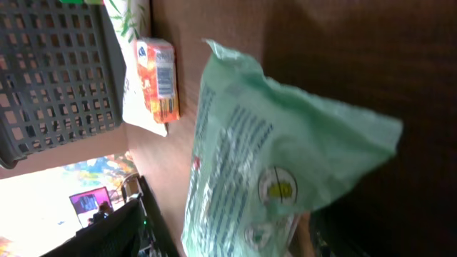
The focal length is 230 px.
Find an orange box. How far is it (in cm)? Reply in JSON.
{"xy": [154, 49], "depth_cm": 20.2}
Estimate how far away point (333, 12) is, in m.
0.073
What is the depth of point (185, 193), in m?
0.291
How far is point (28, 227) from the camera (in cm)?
241.1
